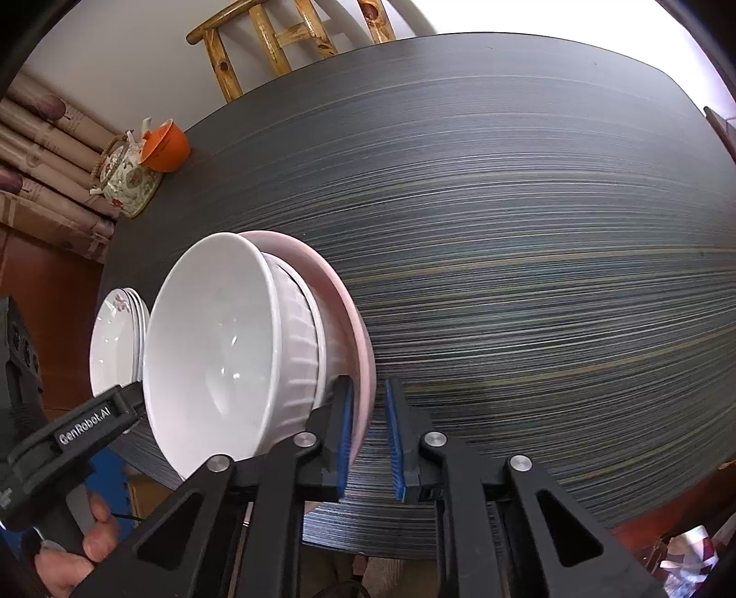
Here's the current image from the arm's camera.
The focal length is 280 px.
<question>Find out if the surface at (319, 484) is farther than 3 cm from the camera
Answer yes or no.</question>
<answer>Yes.</answer>
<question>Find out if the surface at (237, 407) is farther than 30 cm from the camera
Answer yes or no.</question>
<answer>No.</answer>
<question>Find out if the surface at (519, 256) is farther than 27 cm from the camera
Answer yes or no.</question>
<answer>No.</answer>
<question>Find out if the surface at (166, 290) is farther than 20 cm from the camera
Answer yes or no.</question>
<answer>No.</answer>
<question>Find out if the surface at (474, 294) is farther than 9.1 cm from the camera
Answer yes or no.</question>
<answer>Yes.</answer>
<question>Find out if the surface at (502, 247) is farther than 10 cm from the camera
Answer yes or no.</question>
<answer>Yes.</answer>
